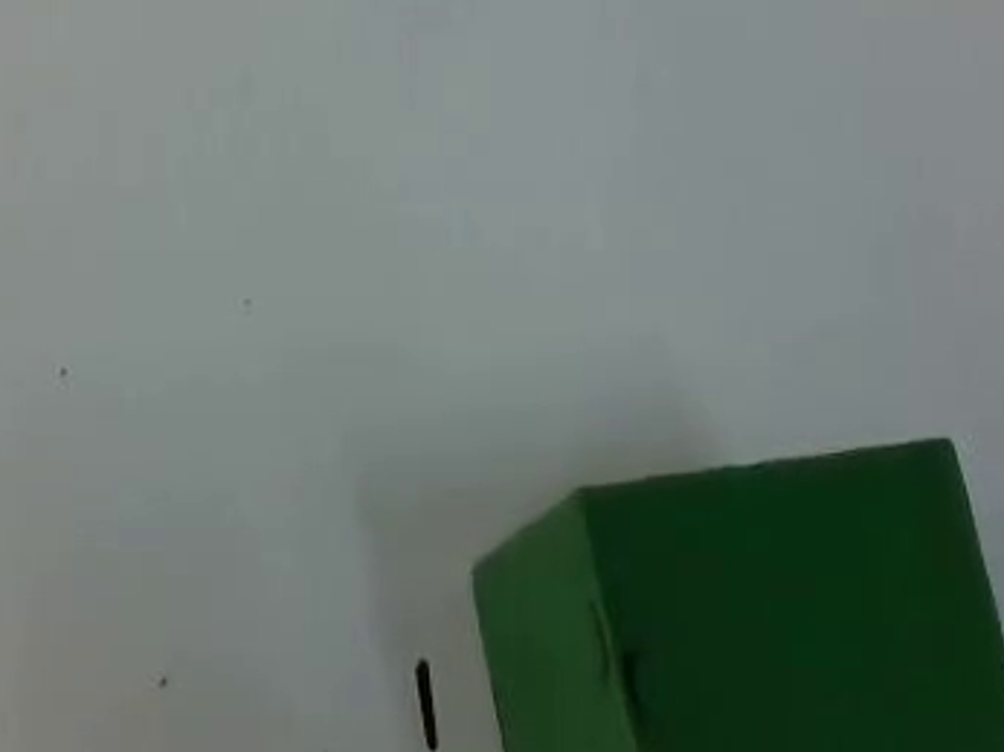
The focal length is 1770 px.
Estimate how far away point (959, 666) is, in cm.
20.5
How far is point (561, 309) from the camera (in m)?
0.263
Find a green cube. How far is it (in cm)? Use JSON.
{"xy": [755, 695], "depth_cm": 19.9}
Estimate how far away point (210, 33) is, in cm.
26.2
